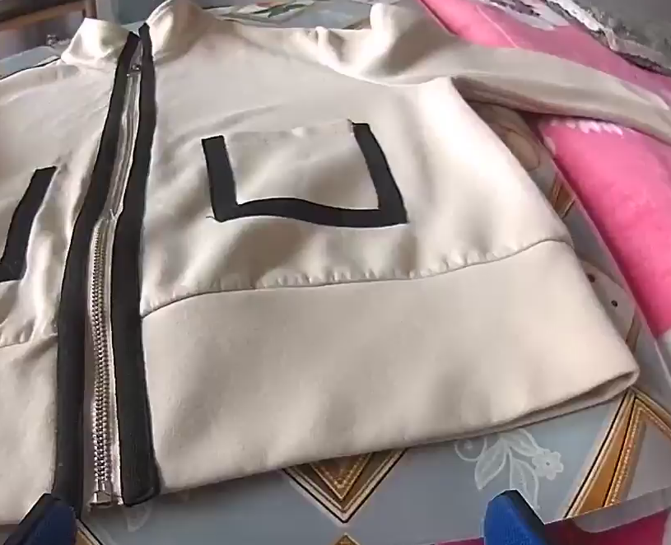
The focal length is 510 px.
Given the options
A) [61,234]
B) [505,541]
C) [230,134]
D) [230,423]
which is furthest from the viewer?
[230,134]

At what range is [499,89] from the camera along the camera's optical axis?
416 millimetres

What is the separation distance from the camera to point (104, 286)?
0.221 meters

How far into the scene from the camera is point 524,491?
18.1 centimetres

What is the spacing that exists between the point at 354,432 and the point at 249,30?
1.494 ft

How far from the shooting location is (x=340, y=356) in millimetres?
205

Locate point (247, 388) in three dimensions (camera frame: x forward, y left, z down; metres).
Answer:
(0.189, 0.034, 0.045)

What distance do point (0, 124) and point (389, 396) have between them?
428 millimetres

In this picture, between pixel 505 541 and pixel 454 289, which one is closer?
pixel 505 541

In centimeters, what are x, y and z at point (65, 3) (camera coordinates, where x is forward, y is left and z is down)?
(113.0, 70.9, -79.2)

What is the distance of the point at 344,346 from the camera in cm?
20.9

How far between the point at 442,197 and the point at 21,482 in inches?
10.25

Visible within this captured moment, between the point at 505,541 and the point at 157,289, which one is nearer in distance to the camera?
the point at 505,541

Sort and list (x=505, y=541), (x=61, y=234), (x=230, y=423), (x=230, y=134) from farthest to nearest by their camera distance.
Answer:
1. (x=230, y=134)
2. (x=61, y=234)
3. (x=230, y=423)
4. (x=505, y=541)

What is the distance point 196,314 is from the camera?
21.1 centimetres

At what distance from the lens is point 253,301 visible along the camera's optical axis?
8.65 inches

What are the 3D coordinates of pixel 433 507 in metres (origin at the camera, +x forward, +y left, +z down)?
(0.176, -0.039, 0.087)

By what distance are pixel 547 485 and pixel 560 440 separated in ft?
0.069

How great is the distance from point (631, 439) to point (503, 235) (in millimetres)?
122

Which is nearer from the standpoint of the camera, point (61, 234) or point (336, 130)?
point (61, 234)

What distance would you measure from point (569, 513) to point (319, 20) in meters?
0.616

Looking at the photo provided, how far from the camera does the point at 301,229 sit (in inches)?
10.32

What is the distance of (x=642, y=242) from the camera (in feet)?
1.057
